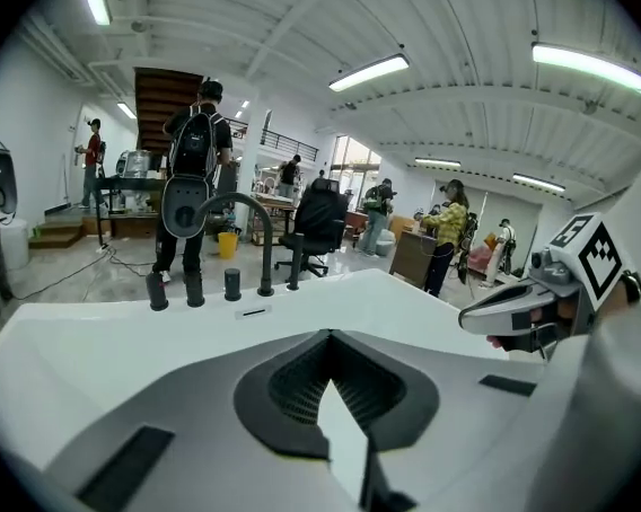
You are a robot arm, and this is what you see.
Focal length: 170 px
Is point (284, 256) nearer the camera than point (228, 212), or is it the reverse?

point (284, 256)

Work out whether point (233, 312) or point (379, 134) is the more distant one.

point (379, 134)

Point (316, 215) closer than point (473, 146)? (Y/N)

Y

need distance point (379, 134) to point (284, 256)
Roughly is fine.

approx. 374 centimeters

Estimate the real-world distance between point (233, 312) and point (316, 215). Roughly is fine.

approx. 157 centimeters

